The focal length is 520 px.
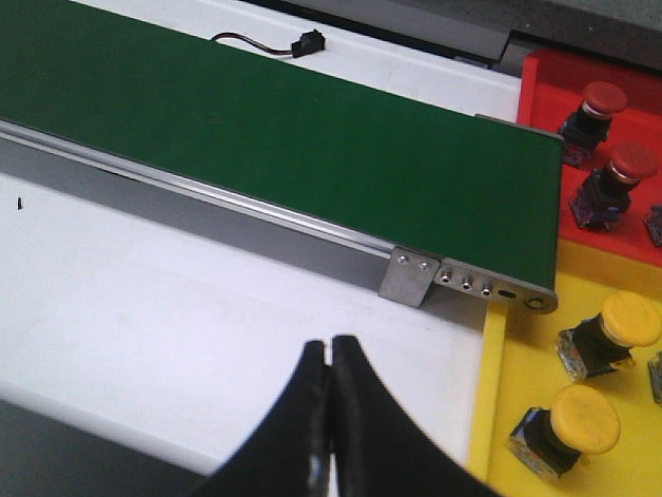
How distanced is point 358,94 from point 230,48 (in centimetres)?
12.0

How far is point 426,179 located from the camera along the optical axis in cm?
39.0

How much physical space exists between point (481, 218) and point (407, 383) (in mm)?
129

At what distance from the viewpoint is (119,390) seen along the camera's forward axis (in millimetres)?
350

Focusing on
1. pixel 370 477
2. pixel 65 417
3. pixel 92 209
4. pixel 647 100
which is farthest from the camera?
pixel 647 100

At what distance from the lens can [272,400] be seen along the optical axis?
35.7 centimetres

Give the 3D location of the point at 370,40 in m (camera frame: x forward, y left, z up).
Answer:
(0.595, -0.045, 0.239)

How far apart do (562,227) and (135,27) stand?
0.400m

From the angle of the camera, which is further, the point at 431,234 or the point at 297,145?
the point at 297,145

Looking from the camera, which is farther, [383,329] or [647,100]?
[647,100]

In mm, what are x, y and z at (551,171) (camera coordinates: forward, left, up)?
(407, -172, 60)

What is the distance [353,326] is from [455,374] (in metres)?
0.081

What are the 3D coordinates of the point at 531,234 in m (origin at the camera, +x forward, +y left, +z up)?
(0.371, -0.142, 0.010)

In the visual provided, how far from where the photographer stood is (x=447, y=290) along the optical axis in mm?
420

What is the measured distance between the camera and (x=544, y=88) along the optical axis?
573mm

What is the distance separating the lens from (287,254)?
42.4 centimetres

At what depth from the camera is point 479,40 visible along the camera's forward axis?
0.573 meters

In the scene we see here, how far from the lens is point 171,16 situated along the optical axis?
0.584m

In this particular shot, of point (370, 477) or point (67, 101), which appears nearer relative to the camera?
point (370, 477)

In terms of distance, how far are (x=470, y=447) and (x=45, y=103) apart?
0.388 metres

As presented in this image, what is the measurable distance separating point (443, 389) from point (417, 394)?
0.062 feet

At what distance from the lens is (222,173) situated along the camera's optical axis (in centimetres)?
37.3

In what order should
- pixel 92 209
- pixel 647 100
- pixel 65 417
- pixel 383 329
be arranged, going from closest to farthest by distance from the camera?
pixel 65 417 < pixel 383 329 < pixel 92 209 < pixel 647 100
